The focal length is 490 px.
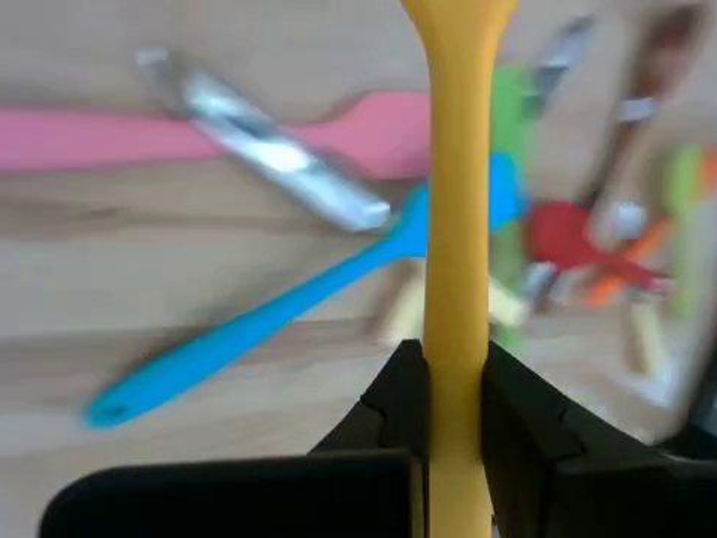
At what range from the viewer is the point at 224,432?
0.227 metres

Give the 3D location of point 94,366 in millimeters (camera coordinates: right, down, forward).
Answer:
(-97, 36, 188)

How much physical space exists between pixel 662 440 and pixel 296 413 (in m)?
0.537

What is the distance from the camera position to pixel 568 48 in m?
0.260

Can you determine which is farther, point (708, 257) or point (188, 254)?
point (708, 257)

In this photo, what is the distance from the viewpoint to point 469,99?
7.7 centimetres

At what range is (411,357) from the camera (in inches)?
3.74

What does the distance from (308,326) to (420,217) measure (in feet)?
0.243

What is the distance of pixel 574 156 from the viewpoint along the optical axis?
0.293m

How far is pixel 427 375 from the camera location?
85mm

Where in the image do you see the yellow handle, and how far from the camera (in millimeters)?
(457, 238), 80 millimeters

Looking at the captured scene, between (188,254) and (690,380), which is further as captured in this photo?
(690,380)

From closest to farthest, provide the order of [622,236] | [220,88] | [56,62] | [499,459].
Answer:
[499,459] < [56,62] < [220,88] < [622,236]

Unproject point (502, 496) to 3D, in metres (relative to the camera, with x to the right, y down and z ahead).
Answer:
(0.023, 0.037, 0.075)

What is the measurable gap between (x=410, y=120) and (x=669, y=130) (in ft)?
0.819

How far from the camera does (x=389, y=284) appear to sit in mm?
247

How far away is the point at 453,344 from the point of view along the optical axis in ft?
0.266

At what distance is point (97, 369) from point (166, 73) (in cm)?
11.0

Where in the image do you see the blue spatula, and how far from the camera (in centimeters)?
[283, 305], 19.9 centimeters

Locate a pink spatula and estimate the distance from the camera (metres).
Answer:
(148, 135), 0.169 metres
